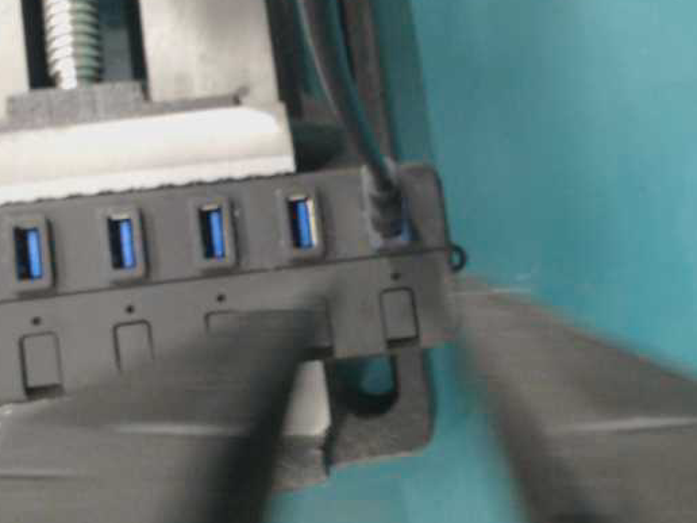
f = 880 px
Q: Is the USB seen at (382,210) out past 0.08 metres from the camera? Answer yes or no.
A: Yes
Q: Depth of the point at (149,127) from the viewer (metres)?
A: 0.210 metres
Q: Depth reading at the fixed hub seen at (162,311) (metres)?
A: 0.202 metres
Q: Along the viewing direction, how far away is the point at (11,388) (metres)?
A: 0.197 metres
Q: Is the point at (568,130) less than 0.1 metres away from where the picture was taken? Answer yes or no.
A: No
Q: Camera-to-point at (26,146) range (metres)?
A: 0.208 metres
